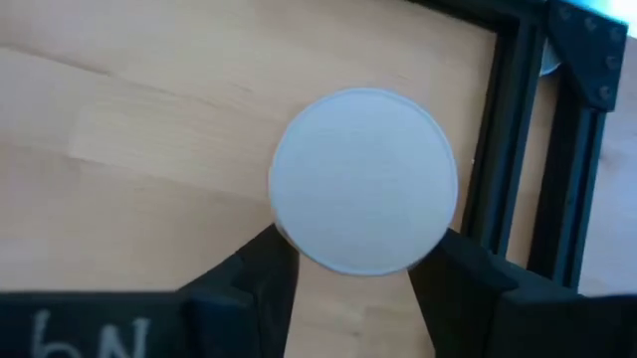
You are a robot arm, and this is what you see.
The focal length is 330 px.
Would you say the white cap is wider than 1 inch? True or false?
True
